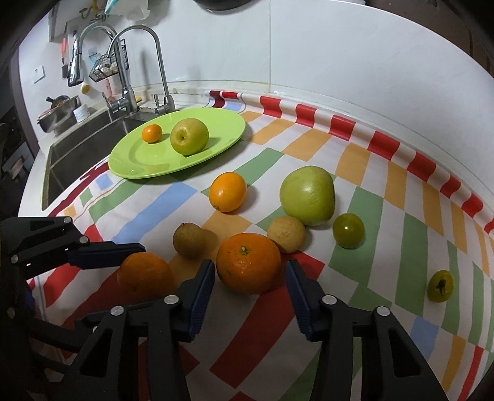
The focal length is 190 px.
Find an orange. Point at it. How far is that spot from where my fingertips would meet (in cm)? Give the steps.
Where the fingertips would meet: at (251, 264), depth ≈ 12.9 cm
Orange: at (247, 259), depth ≈ 10.6 cm
Ahead = object depth - fingertip depth = 10.6 - 12.9 = -2.3 cm
Right of the fingertips ≈ -0.2 cm
Down from the fingertips ≈ -0.9 cm
Distance = √(ahead² + right² + down²) = √((-2.3)² + (-0.2)² + (-0.9)²) = 2.5 cm
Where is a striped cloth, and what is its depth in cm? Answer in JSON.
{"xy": [108, 206], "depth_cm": 18.4}
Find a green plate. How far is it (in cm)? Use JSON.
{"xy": [134, 158], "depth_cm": 24.1}
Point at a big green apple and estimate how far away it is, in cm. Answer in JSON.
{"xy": [189, 137], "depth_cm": 20.5}
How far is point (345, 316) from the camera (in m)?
0.064
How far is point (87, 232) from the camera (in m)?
0.158
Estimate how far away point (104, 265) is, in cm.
10.2
